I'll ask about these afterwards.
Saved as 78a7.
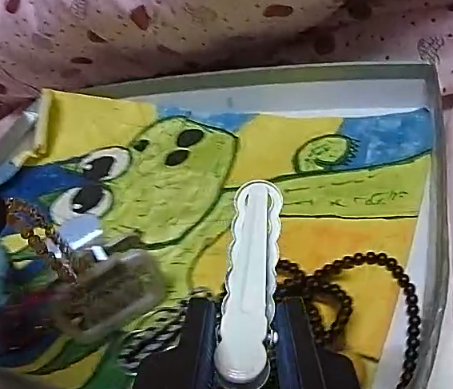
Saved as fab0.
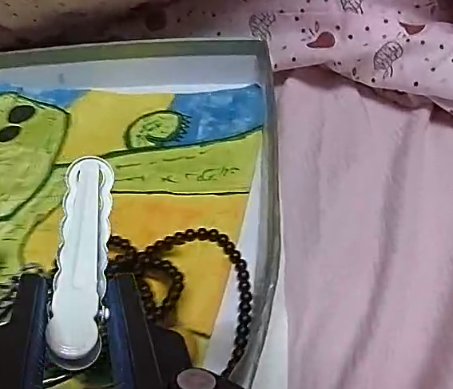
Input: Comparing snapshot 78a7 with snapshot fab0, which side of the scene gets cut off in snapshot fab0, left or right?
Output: Left.
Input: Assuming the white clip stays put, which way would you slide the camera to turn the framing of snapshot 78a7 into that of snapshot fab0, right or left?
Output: Right.
